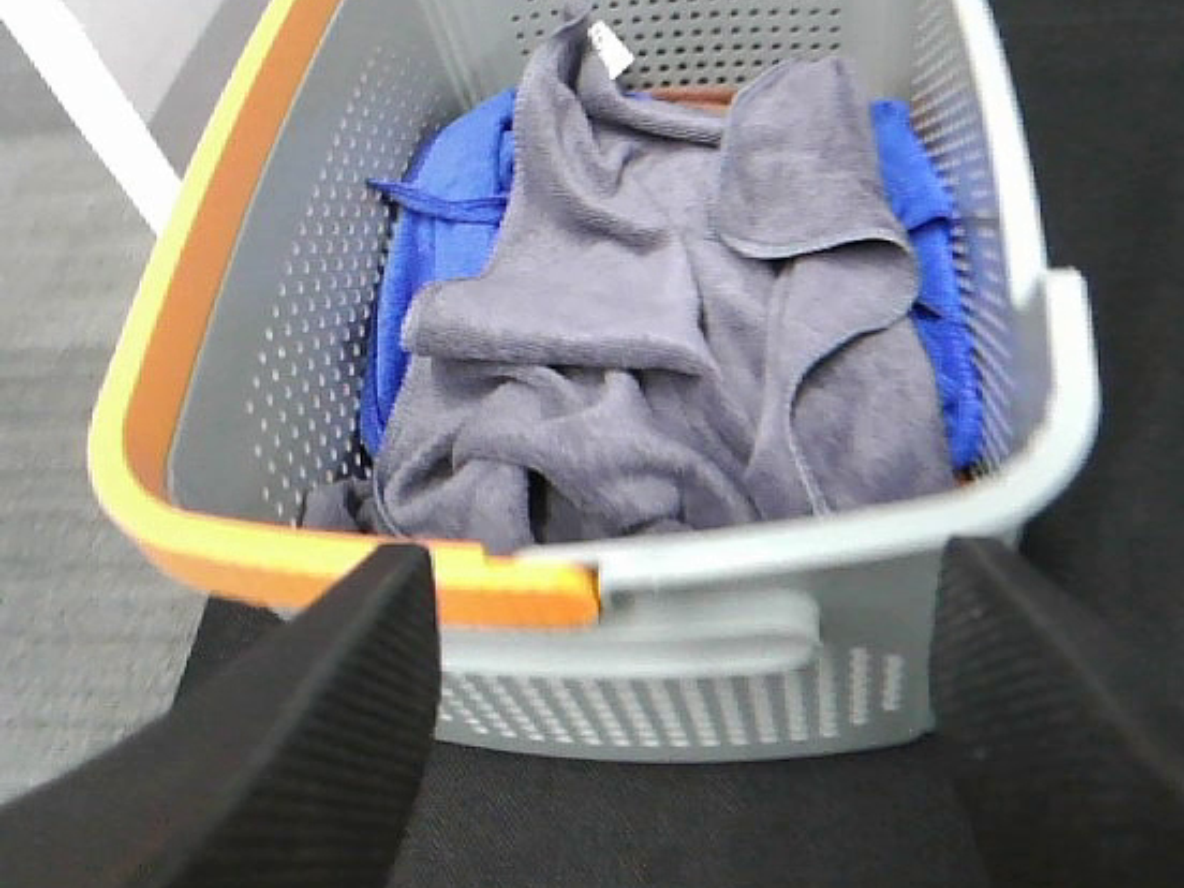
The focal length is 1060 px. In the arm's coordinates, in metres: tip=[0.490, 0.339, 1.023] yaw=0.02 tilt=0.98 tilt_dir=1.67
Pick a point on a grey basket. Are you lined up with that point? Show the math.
Grey basket: pixel (768, 640)
Where the gripper would land if it went straight down: below the picture
Offset right in the picture: about 0.008 m
Offset up in the picture: about 0.049 m
Picture right, in the arm's axes = (cos(yaw), sin(yaw)) = (cos(0.02), sin(0.02)) = (1.000, 0.020)
Picture up, in the arm's axes = (-sin(yaw), cos(yaw)) = (-0.020, 1.000)
Move = offset right * picture right + offset up * picture up = 0.008 * (1.000, 0.020) + 0.049 * (-0.020, 1.000) = (0.007, 0.049) m
Target = tip + move = (0.490, 0.339) + (0.007, 0.049) = (0.497, 0.388) m
Length of the move = sqrt(0.007^2 + 0.049^2) = 0.049 m
Lined up (within 0.02 m)? 0.049 >= 0.02, so no
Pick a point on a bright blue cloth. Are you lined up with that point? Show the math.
Bright blue cloth: pixel (451, 196)
Where the gripper would land if it went straight down: below the picture
Offset right in the picture: about -0.121 m
Offset up in the picture: about 0.270 m
Picture right, in the arm's axes = (cos(yaw), sin(yaw)) = (cos(0.02), sin(0.02)) = (1.000, 0.020)
Picture up, in the arm's axes = (-sin(yaw), cos(yaw)) = (-0.020, 1.000)
Move = offset right * picture right + offset up * picture up = -0.121 * (1.000, 0.020) + 0.270 * (-0.020, 1.000) = (-0.126, 0.268) m
Target = tip + move = (0.490, 0.339) + (-0.126, 0.268) = (0.364, 0.607) m
Length of the move = sqrt((-0.126)^2 + 0.268^2) = 0.296 m
Lined up (within 0.02 m)? 0.296 >= 0.02, so no
